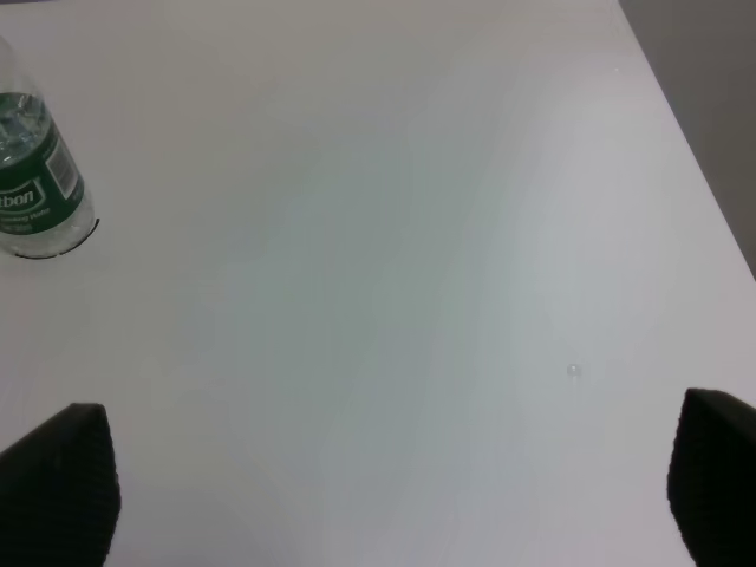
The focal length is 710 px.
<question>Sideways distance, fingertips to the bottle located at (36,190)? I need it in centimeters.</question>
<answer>Should be 18.8 centimeters to the left.</answer>
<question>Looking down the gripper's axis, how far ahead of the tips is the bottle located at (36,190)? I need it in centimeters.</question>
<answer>Approx. 28.3 centimeters.</answer>
